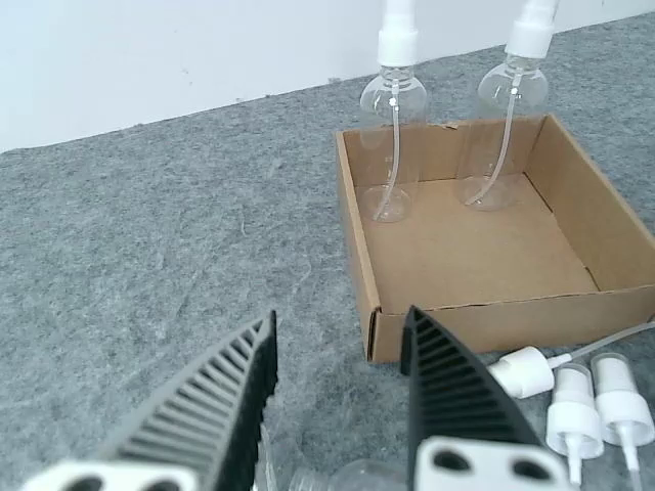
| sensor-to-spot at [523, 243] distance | 13.9 inches |
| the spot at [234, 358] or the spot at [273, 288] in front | The spot at [234, 358] |
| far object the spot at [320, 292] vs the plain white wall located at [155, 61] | The plain white wall located at [155, 61] |
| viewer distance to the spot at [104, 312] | 12.5 inches |
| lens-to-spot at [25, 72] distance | 17.0 inches |
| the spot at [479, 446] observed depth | 3.0 inches |
